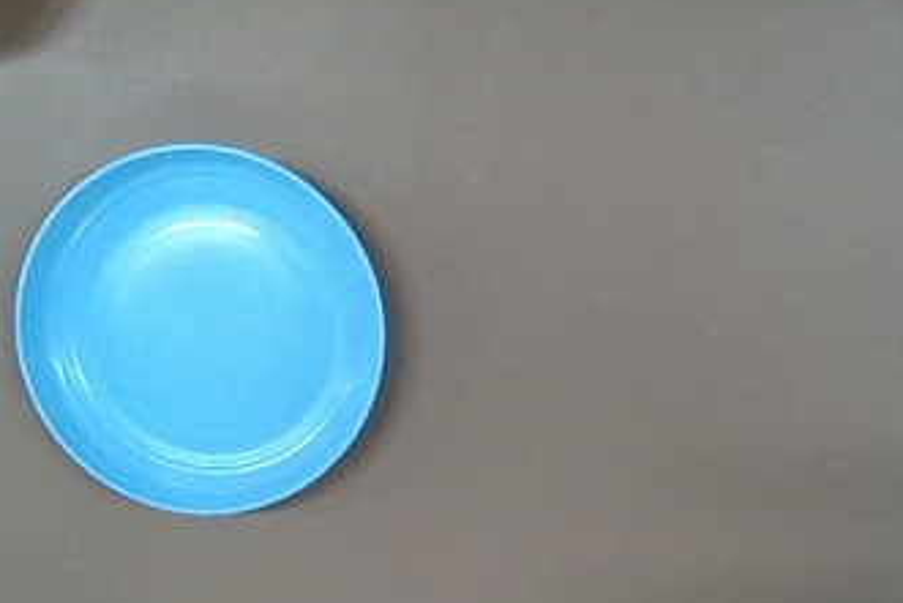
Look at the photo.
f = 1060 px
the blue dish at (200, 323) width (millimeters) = 197
